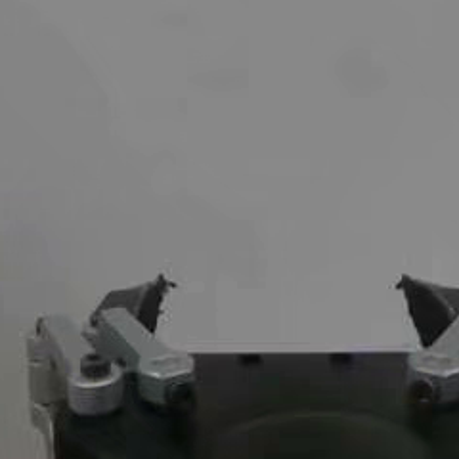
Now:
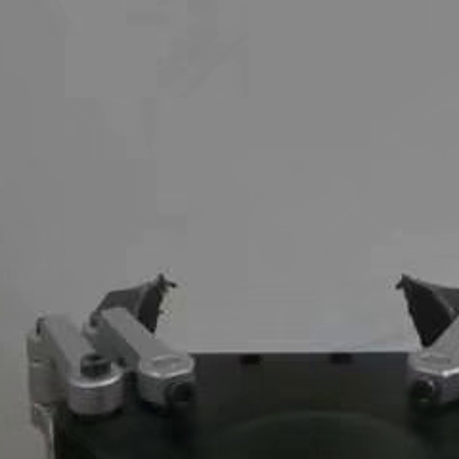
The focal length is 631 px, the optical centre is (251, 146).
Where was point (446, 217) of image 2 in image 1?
out of view
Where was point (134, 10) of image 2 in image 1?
[179, 11]
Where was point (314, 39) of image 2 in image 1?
[357, 39]
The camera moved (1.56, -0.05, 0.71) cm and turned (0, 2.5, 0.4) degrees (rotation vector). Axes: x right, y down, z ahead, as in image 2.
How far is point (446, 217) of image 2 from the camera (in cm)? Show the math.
Same point in image 1: out of view, so can't triangulate
Depth by eye ≈ 69.9 cm
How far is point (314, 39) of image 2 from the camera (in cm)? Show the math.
Same point in image 1: (357, 39)
Lens distortion: small
With the camera's turn undone = (357, 39) rotated by (0, -2.5, -0.4) degrees = (328, 39)
Disparity in x = 328 - 314 = 14 px
Pixels from centre = 328 - 251 = 77 px
Depth = (focal length * move right - pixels from centre * move ahead) / disparity = (631 * 1.56 - 77 * 0.71) / 14 = (984.36 - 54.67) / 14 = 929.69 / 14 = 66.4 cm
